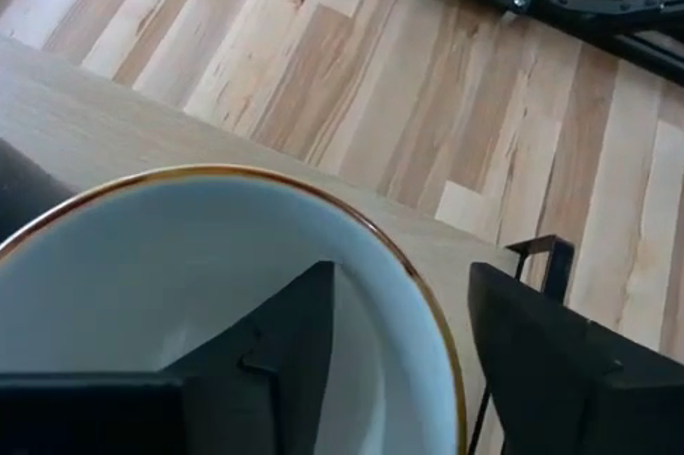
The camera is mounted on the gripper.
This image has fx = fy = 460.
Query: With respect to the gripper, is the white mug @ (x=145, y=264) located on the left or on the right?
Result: left
